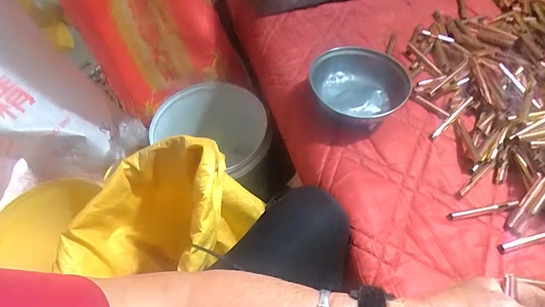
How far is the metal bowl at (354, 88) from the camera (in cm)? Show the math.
Edge pixels: (310, 87), (412, 87)
True span ≈ 15.5 cm
Apparent span = 412 - 310 = 102 px
Focal length ≈ 320 px
Distance from the camera = focal length × true span / apparent span = 320 × 15.5 / 102 = 48.6 cm
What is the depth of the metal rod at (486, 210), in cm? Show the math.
Edge pixels: (446, 217), (518, 204)
True span ≈ 9.0 cm
Apparent span = √((518 - 446)² + (217 - 204)²) = 73 px
Distance from the camera = focal length × true span / apparent span = 320 × 9.0 / 73 = 39.5 cm
